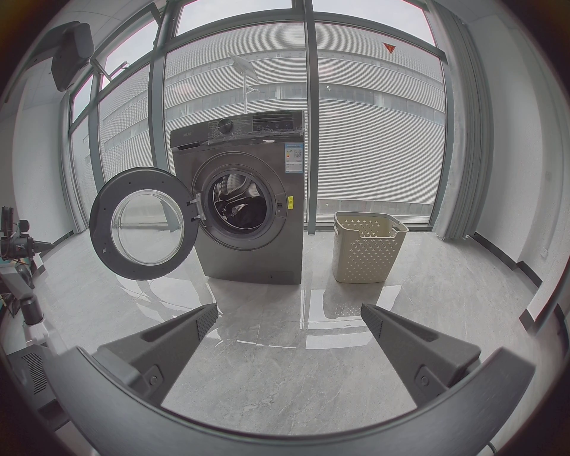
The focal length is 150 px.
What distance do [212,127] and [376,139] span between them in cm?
123.4

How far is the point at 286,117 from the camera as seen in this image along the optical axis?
474 mm

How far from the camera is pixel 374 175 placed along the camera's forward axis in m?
1.21

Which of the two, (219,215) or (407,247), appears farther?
(407,247)

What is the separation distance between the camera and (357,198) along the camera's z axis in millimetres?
1320

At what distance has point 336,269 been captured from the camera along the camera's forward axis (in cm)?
82.3

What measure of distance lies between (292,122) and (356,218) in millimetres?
653

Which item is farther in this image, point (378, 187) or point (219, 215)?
point (378, 187)

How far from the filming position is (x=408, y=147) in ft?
3.48

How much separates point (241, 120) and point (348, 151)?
96.6 cm

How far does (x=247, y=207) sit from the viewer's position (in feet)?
2.29

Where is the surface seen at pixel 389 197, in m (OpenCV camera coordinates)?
(0.996, -0.295, 1.296)

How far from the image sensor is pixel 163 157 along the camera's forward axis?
1197mm

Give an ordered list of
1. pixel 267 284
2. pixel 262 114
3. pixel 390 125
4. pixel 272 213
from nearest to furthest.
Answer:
pixel 262 114 → pixel 272 213 → pixel 267 284 → pixel 390 125

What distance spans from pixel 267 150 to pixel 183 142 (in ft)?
1.20

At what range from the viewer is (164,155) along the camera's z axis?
47.58 inches

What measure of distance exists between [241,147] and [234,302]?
2.343 feet

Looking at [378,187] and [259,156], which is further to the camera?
[378,187]

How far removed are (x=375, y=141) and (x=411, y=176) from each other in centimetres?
52.0

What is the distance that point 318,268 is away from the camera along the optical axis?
0.95m

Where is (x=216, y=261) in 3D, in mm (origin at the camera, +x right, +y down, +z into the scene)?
(-376, 187, 795)

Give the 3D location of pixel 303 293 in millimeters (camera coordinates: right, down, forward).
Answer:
(96, 346, 775)

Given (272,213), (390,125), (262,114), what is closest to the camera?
(262,114)
